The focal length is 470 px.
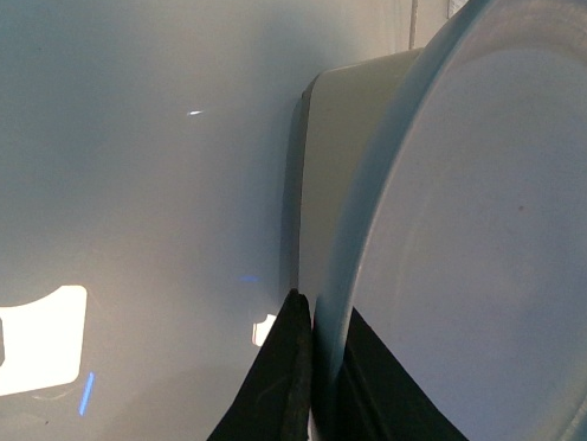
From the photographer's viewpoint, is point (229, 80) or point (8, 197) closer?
point (8, 197)

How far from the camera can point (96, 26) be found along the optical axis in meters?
0.311

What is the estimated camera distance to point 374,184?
0.084 metres

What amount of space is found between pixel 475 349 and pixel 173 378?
269 mm

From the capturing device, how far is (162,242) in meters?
0.353

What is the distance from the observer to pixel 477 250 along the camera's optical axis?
143mm

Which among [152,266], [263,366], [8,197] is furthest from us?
[152,266]

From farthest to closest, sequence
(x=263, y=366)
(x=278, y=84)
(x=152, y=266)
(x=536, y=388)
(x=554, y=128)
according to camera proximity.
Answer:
(x=278, y=84) > (x=152, y=266) > (x=536, y=388) > (x=554, y=128) > (x=263, y=366)

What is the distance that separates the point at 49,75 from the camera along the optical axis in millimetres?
290

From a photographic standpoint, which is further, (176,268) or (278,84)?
(278,84)

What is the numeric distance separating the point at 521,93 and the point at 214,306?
30.1cm

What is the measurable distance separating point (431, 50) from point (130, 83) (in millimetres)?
290

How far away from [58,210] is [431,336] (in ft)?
0.827

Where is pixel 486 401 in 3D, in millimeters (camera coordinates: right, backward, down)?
(65, -162, 60)

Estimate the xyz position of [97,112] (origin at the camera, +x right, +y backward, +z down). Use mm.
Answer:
(-134, -314, -74)

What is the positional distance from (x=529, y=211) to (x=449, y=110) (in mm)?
53

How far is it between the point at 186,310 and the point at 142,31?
0.698 feet

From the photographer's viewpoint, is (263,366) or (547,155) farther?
(547,155)

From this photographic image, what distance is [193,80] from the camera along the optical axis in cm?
36.8

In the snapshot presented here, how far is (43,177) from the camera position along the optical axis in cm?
28.9

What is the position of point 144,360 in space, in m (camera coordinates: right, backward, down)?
(-0.109, -0.343, 0.103)

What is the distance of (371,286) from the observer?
0.119 metres

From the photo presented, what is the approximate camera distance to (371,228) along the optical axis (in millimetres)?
84
